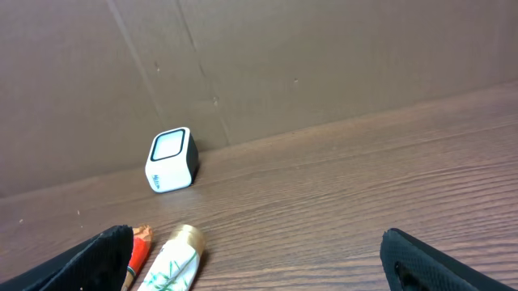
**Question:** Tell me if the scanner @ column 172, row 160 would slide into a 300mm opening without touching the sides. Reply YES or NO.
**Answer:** YES.

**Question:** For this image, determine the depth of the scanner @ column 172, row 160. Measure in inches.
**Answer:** It's 20.4in away.

